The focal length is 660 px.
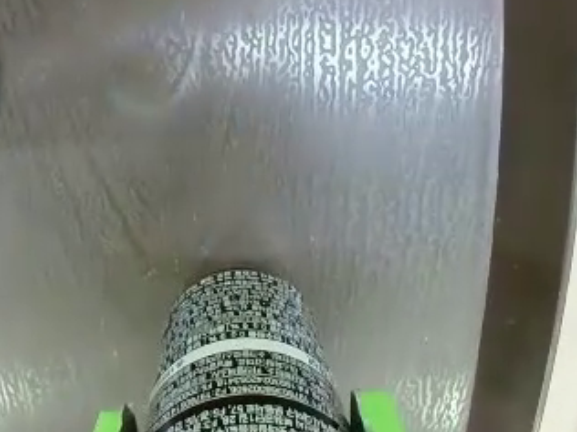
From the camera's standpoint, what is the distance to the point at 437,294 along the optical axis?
0.229 meters

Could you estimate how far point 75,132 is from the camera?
0.201m

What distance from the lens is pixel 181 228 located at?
21.4cm

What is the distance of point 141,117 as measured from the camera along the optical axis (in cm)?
20.2

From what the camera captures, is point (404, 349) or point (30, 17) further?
point (404, 349)

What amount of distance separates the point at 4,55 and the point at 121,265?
0.261 ft

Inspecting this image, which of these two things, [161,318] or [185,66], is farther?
[161,318]

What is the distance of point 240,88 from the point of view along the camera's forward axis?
0.202 metres

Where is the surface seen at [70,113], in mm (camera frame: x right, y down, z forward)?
(-68, -33, 199)

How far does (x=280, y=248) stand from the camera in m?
0.219

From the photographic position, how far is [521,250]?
0.222m

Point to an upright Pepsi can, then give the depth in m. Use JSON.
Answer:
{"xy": [243, 392], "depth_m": 0.152}

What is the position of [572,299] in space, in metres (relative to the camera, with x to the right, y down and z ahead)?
(0.110, 0.031, 0.240)

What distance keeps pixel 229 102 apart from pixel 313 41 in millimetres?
32

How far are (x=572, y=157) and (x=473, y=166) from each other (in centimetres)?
3.4

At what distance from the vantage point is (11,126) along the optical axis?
199 mm

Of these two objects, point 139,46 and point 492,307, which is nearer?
point 139,46

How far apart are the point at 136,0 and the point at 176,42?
0.059 ft
